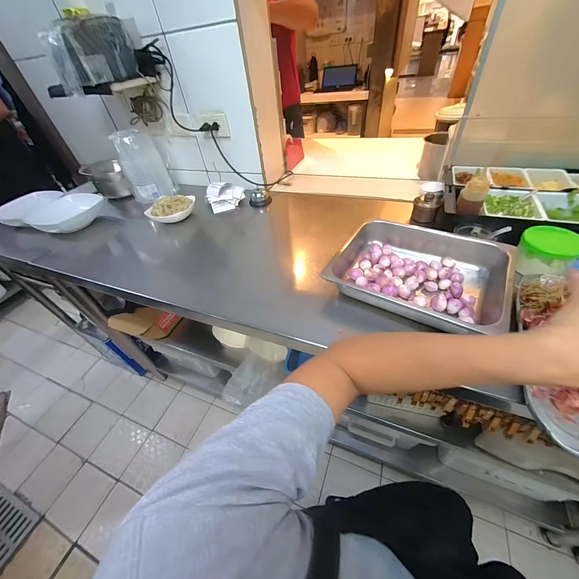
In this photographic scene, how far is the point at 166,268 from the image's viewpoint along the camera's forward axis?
49.28 inches

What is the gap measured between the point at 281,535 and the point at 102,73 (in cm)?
109.9

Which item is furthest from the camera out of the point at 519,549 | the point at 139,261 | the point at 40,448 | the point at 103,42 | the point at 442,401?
the point at 139,261

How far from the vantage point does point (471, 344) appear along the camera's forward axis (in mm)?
262

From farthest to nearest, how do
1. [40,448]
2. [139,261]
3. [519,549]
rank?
1. [139,261]
2. [40,448]
3. [519,549]

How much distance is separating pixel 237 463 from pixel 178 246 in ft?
3.982

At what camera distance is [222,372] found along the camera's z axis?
126.9 centimetres

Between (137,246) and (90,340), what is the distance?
66.6 centimetres

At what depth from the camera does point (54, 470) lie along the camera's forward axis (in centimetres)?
118.2

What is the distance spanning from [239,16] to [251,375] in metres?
1.024

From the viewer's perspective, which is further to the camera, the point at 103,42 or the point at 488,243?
the point at 103,42

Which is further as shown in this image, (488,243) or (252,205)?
(252,205)

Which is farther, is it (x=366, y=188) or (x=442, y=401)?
(x=366, y=188)

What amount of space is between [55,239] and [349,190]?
3.763 feet

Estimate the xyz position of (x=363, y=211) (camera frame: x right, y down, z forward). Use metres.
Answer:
(0.253, -0.267, 0.872)

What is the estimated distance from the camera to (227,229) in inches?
48.98

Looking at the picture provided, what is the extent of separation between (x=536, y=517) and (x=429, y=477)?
0.332 m

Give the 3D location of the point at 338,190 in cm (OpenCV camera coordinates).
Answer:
(19.3, -39.0, 100.2)

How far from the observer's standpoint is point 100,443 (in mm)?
1248

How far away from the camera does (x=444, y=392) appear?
48.5 centimetres

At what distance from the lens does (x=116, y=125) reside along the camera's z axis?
3.608 ft

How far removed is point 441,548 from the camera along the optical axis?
517 mm

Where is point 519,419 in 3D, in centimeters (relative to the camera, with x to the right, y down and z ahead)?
(41.0, 23.2, 45.2)
